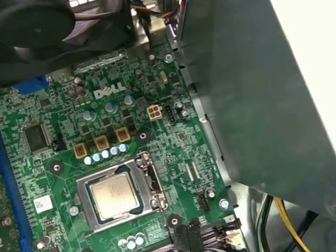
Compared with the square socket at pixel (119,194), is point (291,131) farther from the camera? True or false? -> false
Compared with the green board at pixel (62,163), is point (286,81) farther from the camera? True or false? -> false
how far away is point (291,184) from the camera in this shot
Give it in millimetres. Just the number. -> 113
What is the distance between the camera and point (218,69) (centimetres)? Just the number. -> 15.4
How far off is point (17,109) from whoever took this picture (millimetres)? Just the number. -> 215
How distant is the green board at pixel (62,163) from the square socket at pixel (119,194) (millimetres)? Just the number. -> 53
